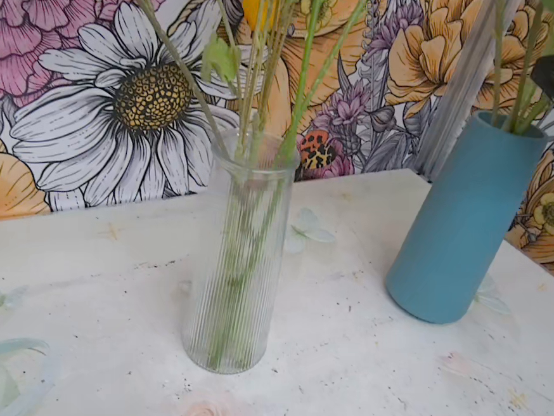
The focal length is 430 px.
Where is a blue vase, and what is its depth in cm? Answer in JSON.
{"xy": [476, 194], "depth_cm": 43.2}
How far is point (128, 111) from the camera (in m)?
0.546
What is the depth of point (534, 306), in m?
0.570
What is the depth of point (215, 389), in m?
0.393
